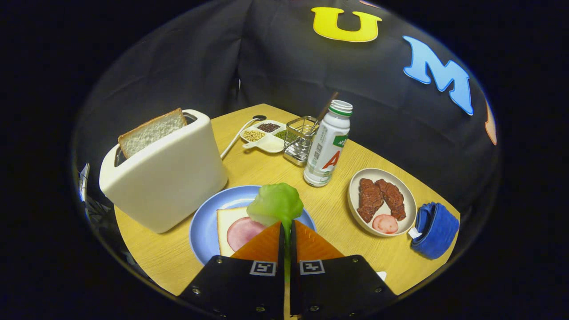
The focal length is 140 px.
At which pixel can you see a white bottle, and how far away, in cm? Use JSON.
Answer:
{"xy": [328, 144], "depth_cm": 24.0}

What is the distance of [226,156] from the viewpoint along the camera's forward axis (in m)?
0.345

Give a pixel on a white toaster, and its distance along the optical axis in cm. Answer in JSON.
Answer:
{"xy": [169, 178], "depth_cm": 14.6}

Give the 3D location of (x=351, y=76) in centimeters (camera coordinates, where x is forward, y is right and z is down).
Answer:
(38.0, 22.2, -34.8)

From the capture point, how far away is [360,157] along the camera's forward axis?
1.347 feet

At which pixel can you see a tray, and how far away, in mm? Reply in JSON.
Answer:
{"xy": [382, 200], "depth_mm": 255}

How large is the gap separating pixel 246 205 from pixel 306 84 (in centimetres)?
54.0

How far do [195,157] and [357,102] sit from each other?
514mm

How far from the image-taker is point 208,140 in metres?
0.185

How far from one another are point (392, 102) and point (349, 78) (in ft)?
0.594

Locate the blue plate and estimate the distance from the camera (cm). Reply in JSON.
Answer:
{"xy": [205, 222], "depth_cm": 18.5}

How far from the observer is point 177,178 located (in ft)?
0.522

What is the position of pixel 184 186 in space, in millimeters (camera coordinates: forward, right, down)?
(176, -163, 44)

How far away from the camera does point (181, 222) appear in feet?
0.626

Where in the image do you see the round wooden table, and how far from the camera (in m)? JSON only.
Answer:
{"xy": [337, 209], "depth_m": 0.261}

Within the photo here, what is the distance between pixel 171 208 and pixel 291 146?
31.0 cm

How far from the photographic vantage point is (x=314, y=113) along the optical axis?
55.5 centimetres

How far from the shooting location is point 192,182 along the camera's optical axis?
0.188 m

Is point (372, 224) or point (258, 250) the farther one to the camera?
point (372, 224)

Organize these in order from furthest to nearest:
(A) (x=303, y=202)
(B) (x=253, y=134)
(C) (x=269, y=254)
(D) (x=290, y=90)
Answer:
(D) (x=290, y=90) > (B) (x=253, y=134) > (A) (x=303, y=202) > (C) (x=269, y=254)

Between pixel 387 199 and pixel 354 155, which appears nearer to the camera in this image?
pixel 387 199

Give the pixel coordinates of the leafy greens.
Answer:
(277,204)

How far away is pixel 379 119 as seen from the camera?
413mm
